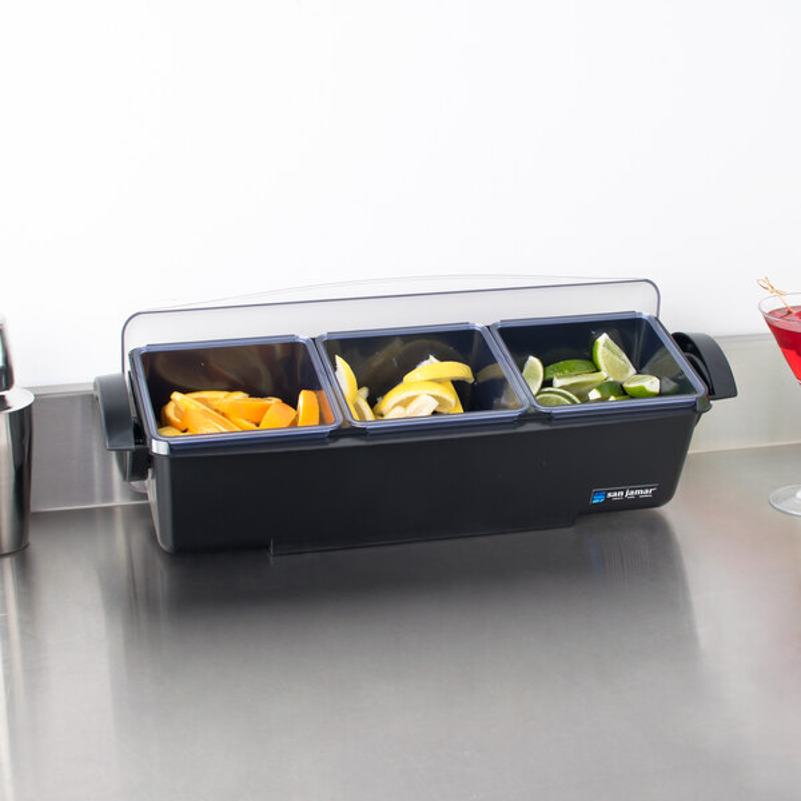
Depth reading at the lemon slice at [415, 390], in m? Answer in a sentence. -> It's roughly 1.41m from the lens.
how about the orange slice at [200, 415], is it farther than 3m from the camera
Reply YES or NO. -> NO
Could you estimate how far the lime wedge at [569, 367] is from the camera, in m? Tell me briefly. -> Depth: 1.46m.
